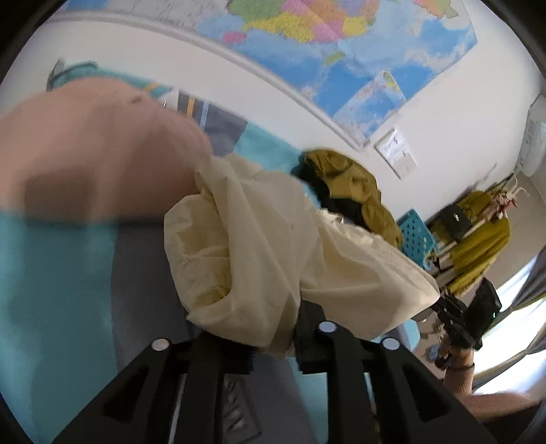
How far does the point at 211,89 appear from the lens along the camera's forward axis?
305 millimetres

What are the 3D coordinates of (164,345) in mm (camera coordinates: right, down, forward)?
(-42, 43, 64)

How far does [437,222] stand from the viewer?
38.49 inches

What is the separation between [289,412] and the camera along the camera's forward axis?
0.533 feet

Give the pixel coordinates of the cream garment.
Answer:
[259,260]

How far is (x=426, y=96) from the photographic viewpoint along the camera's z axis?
0.37 metres

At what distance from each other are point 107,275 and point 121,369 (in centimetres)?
8.3

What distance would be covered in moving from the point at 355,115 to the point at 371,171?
233mm

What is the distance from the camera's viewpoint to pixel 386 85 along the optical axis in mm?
350

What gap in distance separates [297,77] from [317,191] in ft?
0.84

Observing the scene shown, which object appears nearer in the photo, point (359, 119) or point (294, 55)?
point (294, 55)

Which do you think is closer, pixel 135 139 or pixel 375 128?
pixel 135 139

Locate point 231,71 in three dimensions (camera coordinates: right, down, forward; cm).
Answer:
(-7.6, -28.8, 28.8)

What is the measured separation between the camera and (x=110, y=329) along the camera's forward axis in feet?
0.39

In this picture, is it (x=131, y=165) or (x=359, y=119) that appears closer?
(x=131, y=165)

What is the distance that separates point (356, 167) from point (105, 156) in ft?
1.80

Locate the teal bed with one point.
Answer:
(51, 290)

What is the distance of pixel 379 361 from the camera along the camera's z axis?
6.2 cm

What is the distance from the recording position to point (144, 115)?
0.470 ft
